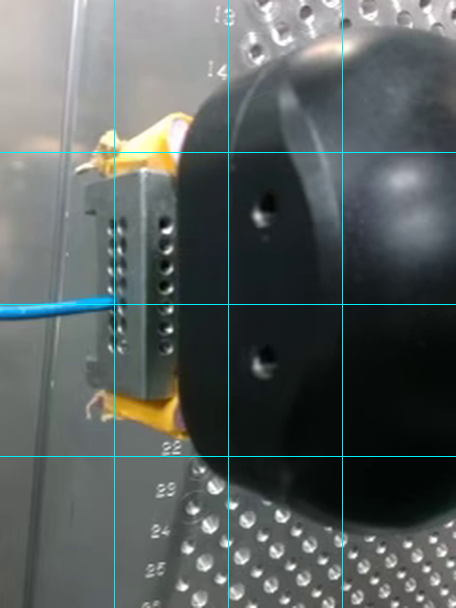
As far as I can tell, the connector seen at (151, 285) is 5 inches from the camera.
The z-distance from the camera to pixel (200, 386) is 4 inches.
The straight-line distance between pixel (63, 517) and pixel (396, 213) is 9 inches.
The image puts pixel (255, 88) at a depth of 3 inches.
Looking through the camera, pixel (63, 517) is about 9 inches away.
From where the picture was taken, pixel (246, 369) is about 3 inches away.
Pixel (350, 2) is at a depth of 10 inches.
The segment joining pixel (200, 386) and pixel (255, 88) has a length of 2 inches.
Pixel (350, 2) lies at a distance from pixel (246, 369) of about 9 inches.
